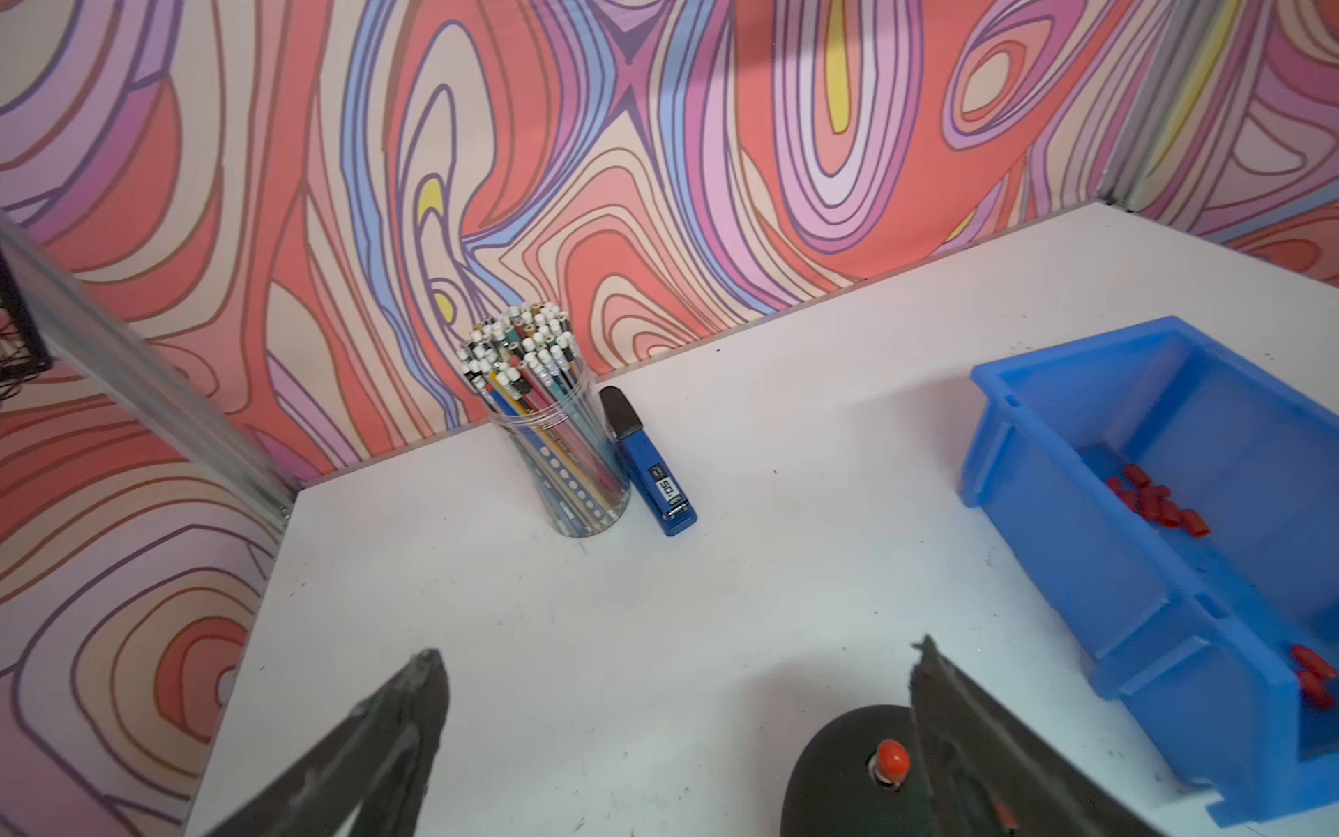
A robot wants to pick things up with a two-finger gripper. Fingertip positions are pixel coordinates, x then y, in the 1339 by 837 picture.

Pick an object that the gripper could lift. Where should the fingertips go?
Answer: [[467, 395], [584, 345]]

